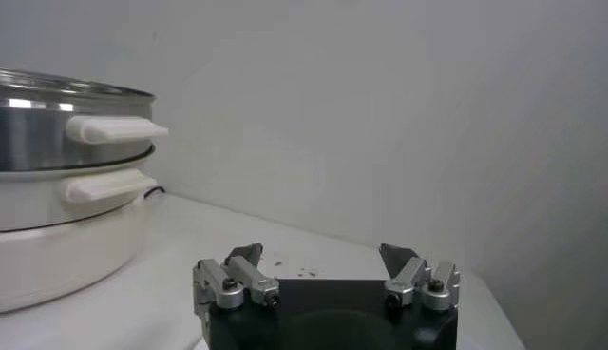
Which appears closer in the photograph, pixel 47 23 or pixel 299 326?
pixel 299 326

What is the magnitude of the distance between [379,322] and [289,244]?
432 millimetres

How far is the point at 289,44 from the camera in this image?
1.863ft

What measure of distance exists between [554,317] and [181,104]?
820mm

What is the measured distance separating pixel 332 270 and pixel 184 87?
0.466 metres

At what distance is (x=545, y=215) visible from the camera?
0.523 metres

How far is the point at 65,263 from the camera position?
0.319m

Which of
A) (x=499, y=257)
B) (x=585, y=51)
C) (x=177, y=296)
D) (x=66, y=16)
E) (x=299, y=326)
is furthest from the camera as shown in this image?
(x=66, y=16)

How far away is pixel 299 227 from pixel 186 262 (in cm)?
24.5

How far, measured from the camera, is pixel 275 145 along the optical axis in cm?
61.2

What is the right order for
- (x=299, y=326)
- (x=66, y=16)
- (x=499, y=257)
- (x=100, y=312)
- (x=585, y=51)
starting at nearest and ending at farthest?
(x=299, y=326), (x=100, y=312), (x=585, y=51), (x=499, y=257), (x=66, y=16)

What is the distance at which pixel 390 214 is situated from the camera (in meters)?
0.585

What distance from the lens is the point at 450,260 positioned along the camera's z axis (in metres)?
0.577

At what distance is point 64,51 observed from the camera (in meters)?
0.699

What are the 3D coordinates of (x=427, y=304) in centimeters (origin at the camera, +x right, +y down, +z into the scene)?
(5.8, 6.2, 14.9)

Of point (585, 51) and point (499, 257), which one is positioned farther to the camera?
point (499, 257)

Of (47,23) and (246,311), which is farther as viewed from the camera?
(47,23)

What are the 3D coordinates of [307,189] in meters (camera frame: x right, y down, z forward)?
(0.000, 0.026, 0.615)

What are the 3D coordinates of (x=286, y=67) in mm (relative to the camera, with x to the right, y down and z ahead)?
(-39, -203, 577)

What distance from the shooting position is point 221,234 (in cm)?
54.9

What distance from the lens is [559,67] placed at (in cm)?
47.3

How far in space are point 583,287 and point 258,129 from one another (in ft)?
2.117

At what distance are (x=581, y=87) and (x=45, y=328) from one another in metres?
0.751
